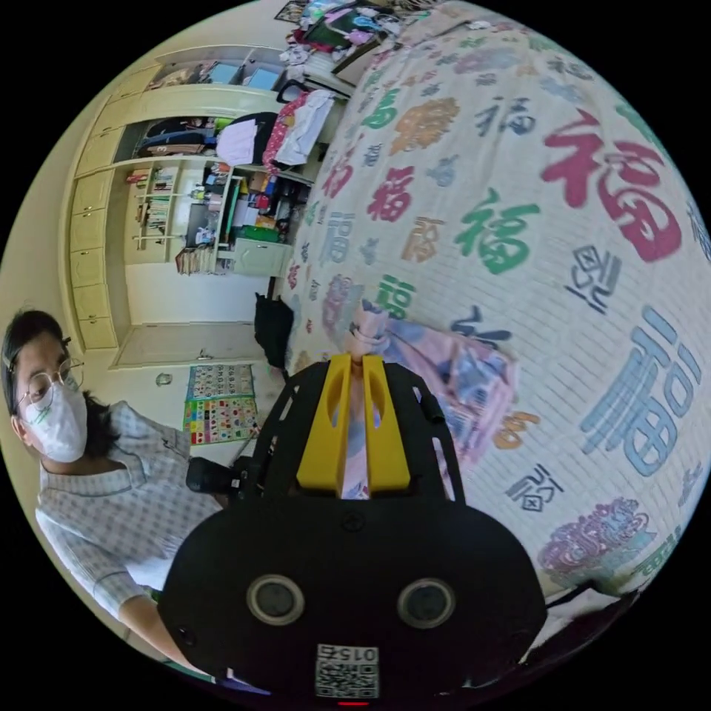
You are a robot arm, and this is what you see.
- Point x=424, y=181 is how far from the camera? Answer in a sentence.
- In camera coordinates, point x=424, y=181 has a depth of 24.5 cm.
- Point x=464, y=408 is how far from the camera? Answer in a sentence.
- In camera coordinates, point x=464, y=408 has a depth of 22.8 cm.
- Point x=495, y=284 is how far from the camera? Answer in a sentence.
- In camera coordinates, point x=495, y=284 has a depth of 19.1 cm.
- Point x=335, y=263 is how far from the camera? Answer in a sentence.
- In camera coordinates, point x=335, y=263 has a depth of 46.6 cm.
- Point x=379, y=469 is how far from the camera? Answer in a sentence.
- In camera coordinates, point x=379, y=469 has a depth of 6.3 cm.
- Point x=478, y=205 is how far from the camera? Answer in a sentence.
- In camera coordinates, point x=478, y=205 has a depth of 18.9 cm.
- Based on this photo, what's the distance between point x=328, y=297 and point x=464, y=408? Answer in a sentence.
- The 3D distance between point x=328, y=297 and point x=464, y=408 comes to 39.7 cm.
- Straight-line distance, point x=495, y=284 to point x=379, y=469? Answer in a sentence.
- The distance of point x=495, y=284 from point x=379, y=469 is about 22.6 cm.
